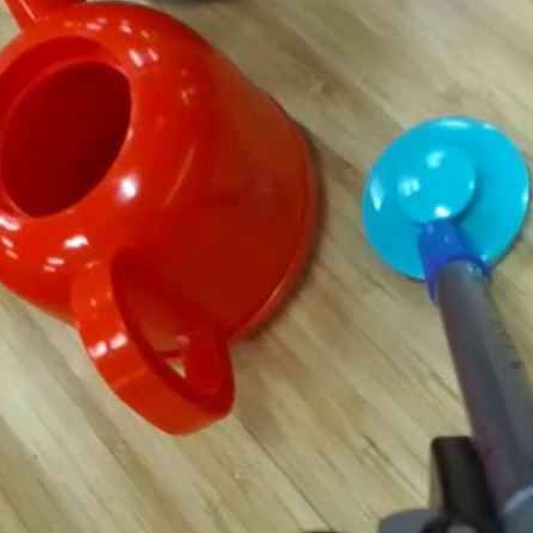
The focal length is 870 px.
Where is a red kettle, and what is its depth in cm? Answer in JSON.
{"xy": [133, 183], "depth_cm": 24.5}
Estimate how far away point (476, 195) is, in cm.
28.4
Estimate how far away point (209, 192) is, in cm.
25.7
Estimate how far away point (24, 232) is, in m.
0.255
